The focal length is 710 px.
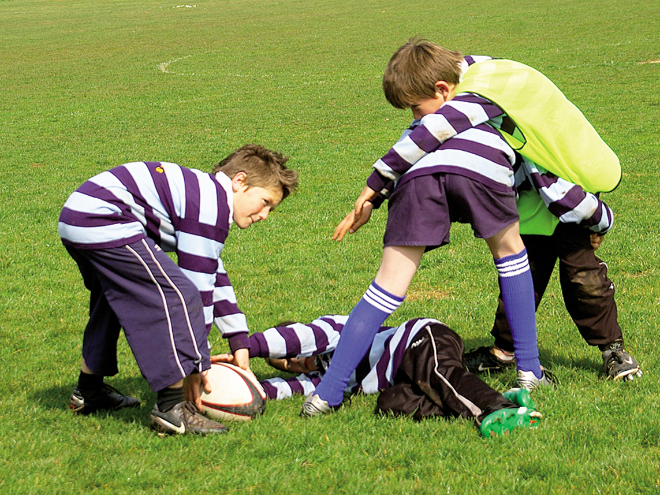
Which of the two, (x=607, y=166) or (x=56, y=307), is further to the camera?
(x=56, y=307)

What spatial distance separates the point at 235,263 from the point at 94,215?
392 centimetres

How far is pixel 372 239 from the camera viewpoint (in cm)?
828

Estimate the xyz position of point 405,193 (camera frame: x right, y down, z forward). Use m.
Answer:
(0.41, -0.29, 3.85)

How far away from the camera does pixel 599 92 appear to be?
739 inches

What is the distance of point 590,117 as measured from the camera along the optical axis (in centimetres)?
1584

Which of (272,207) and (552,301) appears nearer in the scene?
(272,207)

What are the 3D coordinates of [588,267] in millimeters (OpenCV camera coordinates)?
(1589, 121, 4387)

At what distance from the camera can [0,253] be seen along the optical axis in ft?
25.9

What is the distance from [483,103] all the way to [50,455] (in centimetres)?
292

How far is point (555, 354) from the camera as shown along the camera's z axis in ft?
16.1

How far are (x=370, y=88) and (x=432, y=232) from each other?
1897 centimetres

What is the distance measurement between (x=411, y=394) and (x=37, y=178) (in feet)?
32.6

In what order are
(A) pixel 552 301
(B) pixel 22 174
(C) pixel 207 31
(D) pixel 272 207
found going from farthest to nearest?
(C) pixel 207 31 > (B) pixel 22 174 > (A) pixel 552 301 > (D) pixel 272 207

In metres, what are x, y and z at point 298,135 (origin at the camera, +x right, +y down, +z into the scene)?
(-0.70, -2.47, 15.64)

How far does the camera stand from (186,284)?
3709 millimetres

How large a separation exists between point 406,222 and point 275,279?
3.29 metres

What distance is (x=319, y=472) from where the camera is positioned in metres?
3.38

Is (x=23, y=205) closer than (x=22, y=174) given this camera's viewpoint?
Yes

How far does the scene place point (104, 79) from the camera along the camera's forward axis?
86.5 ft

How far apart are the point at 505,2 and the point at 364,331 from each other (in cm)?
4725

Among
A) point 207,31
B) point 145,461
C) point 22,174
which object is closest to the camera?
point 145,461

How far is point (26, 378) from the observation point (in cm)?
468
